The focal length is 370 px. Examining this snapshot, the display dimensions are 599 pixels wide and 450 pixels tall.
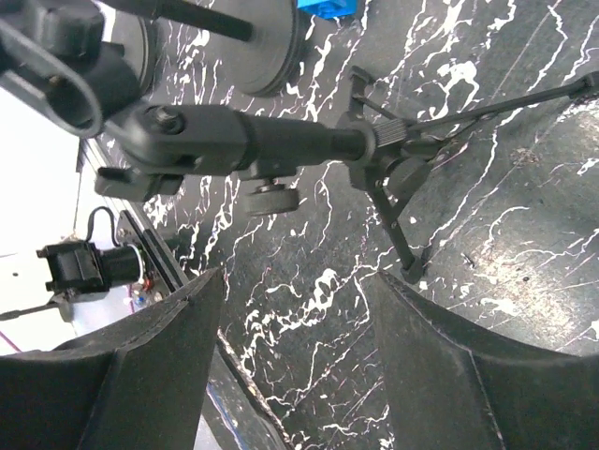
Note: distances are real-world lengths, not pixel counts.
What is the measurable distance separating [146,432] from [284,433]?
0.388m

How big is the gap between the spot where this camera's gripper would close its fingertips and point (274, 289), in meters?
0.246

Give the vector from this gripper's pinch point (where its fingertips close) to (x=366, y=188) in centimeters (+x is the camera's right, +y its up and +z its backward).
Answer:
(3.5, 4.0, -3.8)

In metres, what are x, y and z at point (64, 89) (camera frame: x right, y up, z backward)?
(-0.066, 0.039, -0.102)

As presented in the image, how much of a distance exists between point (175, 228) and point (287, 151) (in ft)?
1.389

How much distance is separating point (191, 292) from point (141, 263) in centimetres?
50.8

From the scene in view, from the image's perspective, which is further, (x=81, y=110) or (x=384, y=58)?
(x=384, y=58)

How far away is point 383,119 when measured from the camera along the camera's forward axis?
274 millimetres

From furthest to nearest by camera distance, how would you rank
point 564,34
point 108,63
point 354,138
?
point 564,34
point 354,138
point 108,63

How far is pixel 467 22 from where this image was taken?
0.228 meters

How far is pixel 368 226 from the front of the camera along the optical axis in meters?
0.299

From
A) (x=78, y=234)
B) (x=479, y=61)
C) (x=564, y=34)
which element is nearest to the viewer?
(x=564, y=34)

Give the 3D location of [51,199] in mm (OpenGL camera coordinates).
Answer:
(-528, 63, -771)

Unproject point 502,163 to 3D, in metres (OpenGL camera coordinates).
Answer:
(0.125, 0.040, -0.225)

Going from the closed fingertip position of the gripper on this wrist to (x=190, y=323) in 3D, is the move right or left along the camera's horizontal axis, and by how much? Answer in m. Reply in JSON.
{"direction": "left", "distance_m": 0.030}

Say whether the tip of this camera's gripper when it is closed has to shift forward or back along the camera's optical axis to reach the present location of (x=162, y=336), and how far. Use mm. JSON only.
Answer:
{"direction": "back", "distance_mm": 64}

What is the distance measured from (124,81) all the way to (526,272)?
23.5 centimetres

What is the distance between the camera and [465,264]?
0.249 meters

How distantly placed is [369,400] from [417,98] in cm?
25.2

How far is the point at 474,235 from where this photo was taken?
0.242 m

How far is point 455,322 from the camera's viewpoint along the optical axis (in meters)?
0.091

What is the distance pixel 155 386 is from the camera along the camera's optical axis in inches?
3.18

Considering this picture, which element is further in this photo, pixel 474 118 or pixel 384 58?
pixel 384 58

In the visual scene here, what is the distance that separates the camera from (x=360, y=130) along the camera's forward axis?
169 millimetres

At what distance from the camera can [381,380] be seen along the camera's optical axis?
0.310m

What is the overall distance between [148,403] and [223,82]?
383 millimetres

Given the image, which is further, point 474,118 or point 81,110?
point 474,118
